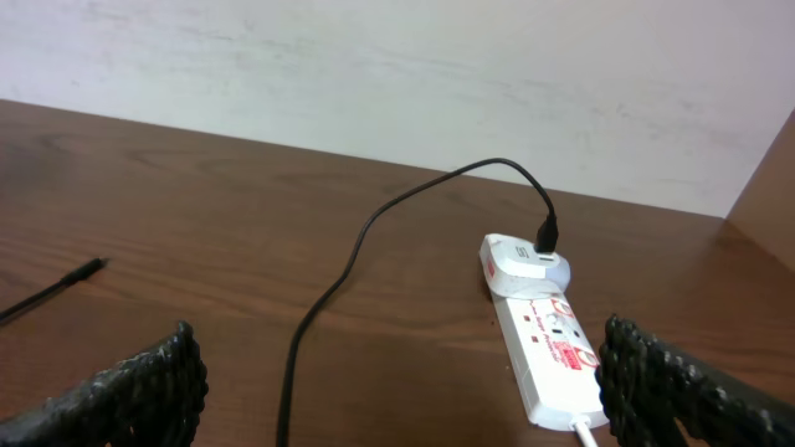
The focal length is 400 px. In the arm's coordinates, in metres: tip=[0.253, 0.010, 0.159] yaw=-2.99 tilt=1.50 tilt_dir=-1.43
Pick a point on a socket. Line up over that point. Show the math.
Socket: pixel (545, 354)
Where the gripper would land: below the picture
Offset right in the picture: about 0.130 m
Offset up in the picture: about 0.146 m
Picture right, in the arm's axes = (cos(yaw), sin(yaw)) = (cos(-2.99), sin(-2.99)) = (-0.989, -0.151)
Picture up, in the arm's axes = (-sin(yaw), cos(yaw)) = (0.151, -0.989)
Move = offset right * picture right + offset up * picture up = 0.130 * (-0.989, -0.151) + 0.146 * (0.151, -0.989) = (-0.107, -0.164) m
Goal = tip + move = (0.253, 0.010) + (-0.107, -0.164) = (0.146, -0.154) m
Distance to move = sqrt((-0.107)^2 + (-0.164)^2) = 0.196 m
Lined up already (within 0.02 m)? 0.196 >= 0.02, so no
